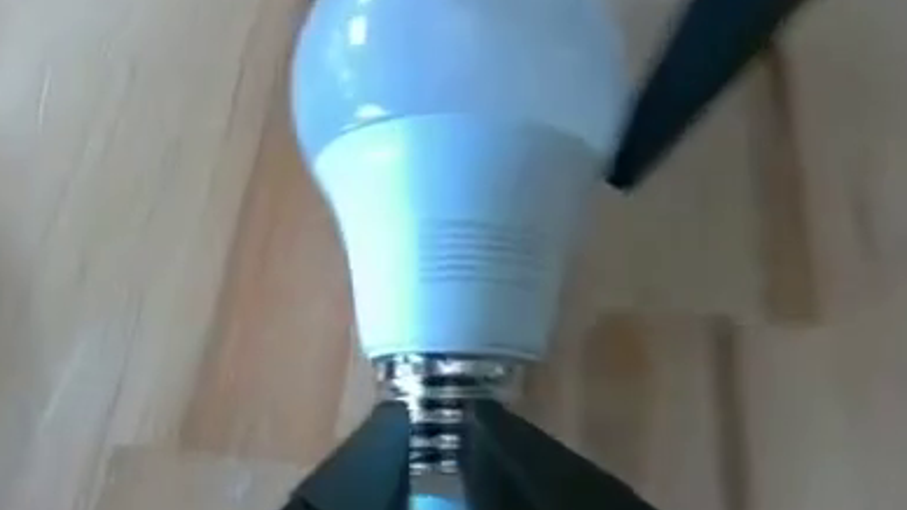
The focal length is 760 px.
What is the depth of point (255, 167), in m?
0.175
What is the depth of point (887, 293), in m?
0.138
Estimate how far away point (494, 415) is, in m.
0.098
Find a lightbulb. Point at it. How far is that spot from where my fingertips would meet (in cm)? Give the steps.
Where the fingertips would meet: pixel (447, 435), depth: about 11.0 cm
Lightbulb: pixel (461, 99), depth: about 11.2 cm
Ahead = object depth - fingertip depth = 11.2 - 11.0 = 0.2 cm
Right of the fingertips: about 0.2 cm
Down from the fingertips: about -4.9 cm
Straight-line distance = sqrt(ahead^2 + right^2 + down^2) = sqrt(0.2^2 + 0.2^2 + (-4.9)^2) = 4.9 cm
